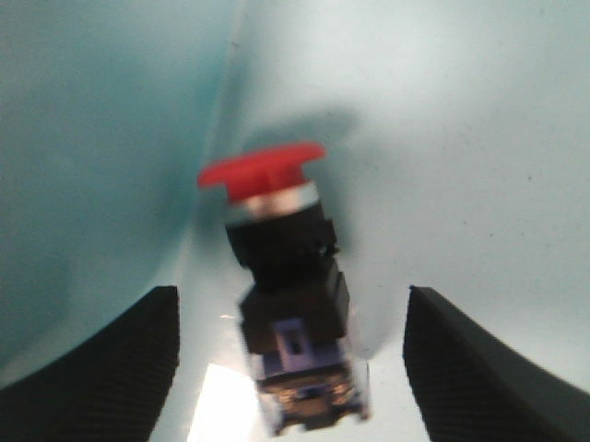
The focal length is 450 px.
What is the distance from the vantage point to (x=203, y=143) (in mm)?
164

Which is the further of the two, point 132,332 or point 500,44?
point 500,44

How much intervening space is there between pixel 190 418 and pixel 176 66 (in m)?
0.13

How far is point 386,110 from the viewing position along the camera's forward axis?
0.17m

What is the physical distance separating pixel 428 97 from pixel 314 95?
0.140 feet

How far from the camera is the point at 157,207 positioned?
0.15 m

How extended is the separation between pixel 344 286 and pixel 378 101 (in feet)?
0.23

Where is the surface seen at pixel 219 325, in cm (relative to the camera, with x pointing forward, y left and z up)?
(17.7, 2.8, -4.5)

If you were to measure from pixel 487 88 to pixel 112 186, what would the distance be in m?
0.14

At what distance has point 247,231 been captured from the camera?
13.2 centimetres

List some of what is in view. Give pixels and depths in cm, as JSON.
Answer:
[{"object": "red button", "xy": [265, 172], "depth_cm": 13.2}, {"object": "light blue box", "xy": [111, 102], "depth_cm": 11.9}]

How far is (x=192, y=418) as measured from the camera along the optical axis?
17.7 centimetres

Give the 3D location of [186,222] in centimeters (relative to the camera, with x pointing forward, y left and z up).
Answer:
(16.7, 3.9, -0.4)

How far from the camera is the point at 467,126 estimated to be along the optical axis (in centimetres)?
17.1

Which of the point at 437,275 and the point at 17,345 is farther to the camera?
the point at 437,275

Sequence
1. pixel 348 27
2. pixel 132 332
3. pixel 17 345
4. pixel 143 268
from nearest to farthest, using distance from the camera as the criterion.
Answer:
1. pixel 132 332
2. pixel 17 345
3. pixel 143 268
4. pixel 348 27

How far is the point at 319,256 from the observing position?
0.450 ft

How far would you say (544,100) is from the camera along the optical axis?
16.8cm
